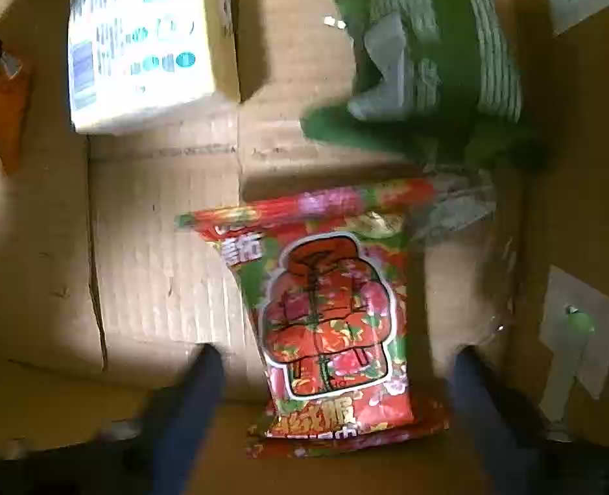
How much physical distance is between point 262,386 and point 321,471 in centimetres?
4.9

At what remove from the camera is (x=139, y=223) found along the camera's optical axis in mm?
162

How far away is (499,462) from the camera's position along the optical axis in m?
0.070

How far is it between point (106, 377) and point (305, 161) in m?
0.147

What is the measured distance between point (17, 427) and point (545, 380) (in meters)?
0.230

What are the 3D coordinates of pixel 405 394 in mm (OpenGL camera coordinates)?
(34, -51, -128)

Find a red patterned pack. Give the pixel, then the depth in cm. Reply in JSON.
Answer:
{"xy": [333, 317], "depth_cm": 12.4}

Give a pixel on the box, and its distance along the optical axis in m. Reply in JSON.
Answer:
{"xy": [35, 273], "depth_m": 0.176}

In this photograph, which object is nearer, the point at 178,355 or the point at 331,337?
the point at 331,337

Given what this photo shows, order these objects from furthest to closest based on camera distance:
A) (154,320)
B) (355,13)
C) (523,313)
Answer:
(154,320) → (523,313) → (355,13)

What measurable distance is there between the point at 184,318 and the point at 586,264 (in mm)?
155

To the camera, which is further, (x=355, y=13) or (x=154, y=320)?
(x=154, y=320)

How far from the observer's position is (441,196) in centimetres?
12.4

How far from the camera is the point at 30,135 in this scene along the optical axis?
0.162 meters

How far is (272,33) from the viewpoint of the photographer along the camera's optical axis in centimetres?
13.8

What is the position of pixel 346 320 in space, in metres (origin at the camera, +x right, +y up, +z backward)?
(0.013, -0.023, -0.124)

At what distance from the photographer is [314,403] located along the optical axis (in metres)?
0.130

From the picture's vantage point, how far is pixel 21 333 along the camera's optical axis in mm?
186

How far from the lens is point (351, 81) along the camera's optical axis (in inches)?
5.42

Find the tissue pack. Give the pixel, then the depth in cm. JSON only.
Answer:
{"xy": [152, 13], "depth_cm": 10.4}
